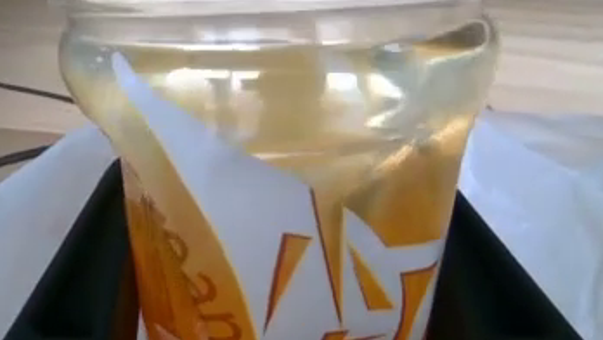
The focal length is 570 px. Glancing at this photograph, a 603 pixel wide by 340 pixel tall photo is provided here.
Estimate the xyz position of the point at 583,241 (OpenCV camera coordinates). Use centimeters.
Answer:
(9.7, 2.6, 21.2)

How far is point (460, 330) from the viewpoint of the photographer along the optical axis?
0.09 m

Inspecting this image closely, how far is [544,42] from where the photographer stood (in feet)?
1.12

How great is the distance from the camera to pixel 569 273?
20.9 cm

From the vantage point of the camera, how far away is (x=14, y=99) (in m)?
0.42

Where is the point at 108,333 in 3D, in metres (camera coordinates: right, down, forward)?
(-0.028, 0.024, 0.079)

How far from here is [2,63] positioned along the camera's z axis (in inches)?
16.33

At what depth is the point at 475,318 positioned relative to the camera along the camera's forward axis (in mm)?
87

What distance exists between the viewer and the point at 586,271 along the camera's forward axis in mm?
207

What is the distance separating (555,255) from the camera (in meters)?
0.21

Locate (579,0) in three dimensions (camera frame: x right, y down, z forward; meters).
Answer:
(0.147, -0.090, 0.329)

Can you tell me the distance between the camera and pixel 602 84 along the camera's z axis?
34.6 centimetres
